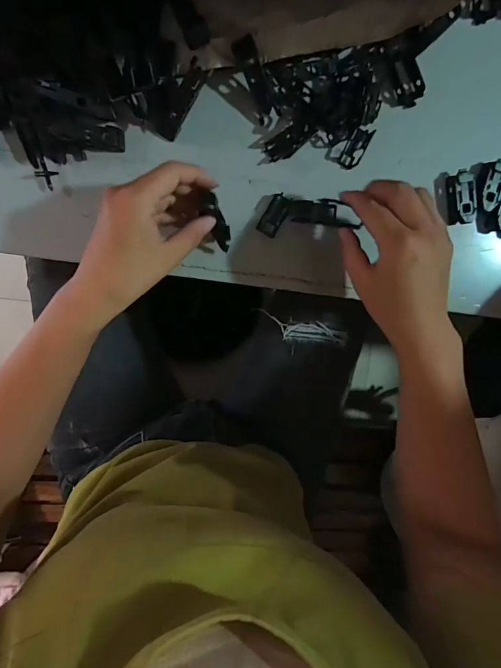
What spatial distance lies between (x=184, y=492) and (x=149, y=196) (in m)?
0.25

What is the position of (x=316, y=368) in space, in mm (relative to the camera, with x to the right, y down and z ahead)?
(80, 41, 488)

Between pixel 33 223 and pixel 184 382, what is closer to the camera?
pixel 33 223

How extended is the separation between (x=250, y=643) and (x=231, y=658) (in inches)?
0.49

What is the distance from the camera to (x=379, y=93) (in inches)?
13.69

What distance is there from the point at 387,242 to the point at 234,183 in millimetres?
147

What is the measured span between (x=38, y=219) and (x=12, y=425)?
0.569ft

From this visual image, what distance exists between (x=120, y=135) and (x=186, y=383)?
1.340ft

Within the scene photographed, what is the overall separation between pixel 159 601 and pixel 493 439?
475mm

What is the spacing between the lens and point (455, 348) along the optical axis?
31.6 centimetres

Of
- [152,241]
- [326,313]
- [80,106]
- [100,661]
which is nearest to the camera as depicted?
[100,661]

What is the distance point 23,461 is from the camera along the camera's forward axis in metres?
0.30

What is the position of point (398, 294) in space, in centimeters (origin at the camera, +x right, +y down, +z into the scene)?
(10.6, -3.1, 28.2)

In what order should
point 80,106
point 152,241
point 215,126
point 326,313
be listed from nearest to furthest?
point 152,241
point 80,106
point 215,126
point 326,313

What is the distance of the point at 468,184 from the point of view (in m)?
0.37

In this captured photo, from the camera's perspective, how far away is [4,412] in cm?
27.1

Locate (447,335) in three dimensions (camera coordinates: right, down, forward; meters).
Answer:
(0.153, -0.001, 0.309)

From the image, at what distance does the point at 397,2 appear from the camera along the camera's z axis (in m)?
0.28

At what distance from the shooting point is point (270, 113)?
1.098 feet

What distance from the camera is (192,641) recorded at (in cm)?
19.7

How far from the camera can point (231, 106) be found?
0.32 metres

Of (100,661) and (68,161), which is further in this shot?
(68,161)

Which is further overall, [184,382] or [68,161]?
[184,382]
